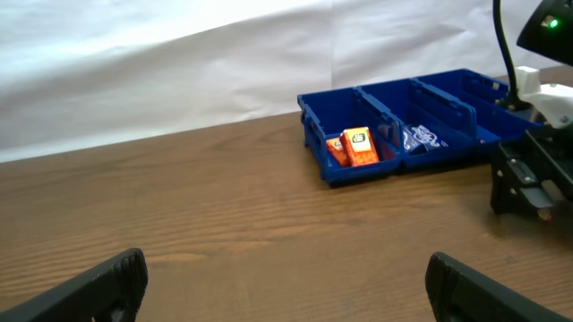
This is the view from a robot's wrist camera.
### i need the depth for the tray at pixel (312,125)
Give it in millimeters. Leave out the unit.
403

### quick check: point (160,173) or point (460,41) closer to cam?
point (160,173)

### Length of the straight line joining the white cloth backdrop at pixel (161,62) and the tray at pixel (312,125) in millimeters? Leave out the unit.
325

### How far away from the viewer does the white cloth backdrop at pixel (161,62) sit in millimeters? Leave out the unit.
535

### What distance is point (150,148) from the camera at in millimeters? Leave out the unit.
560

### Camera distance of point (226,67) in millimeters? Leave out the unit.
559

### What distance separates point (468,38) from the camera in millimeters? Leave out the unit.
608

